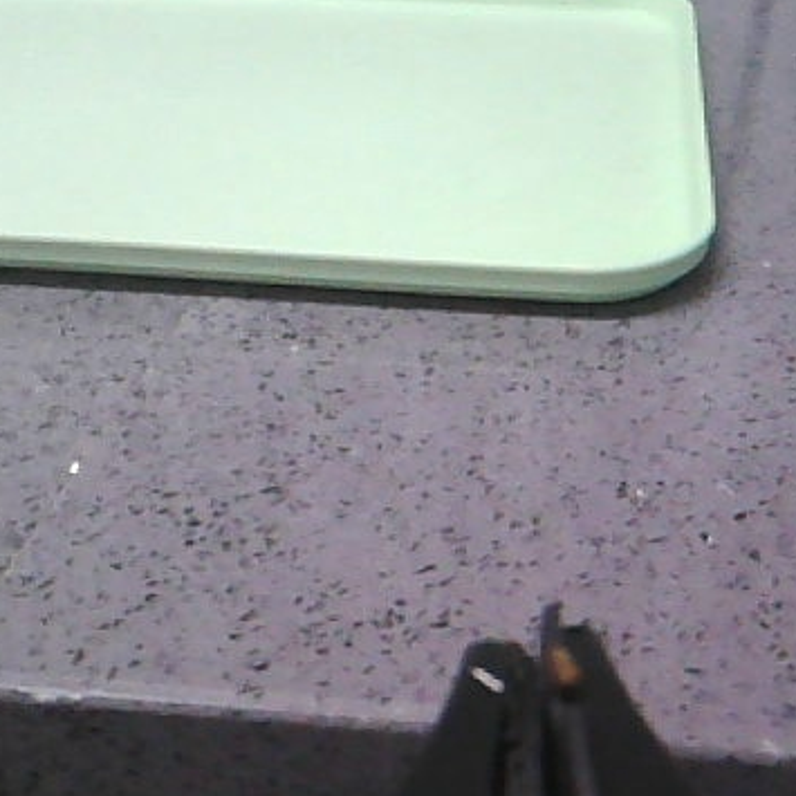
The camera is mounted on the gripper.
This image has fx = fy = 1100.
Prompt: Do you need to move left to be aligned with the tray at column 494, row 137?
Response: yep

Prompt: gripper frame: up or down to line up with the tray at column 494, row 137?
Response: up

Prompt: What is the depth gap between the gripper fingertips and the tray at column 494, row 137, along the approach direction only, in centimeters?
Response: 27.8 cm

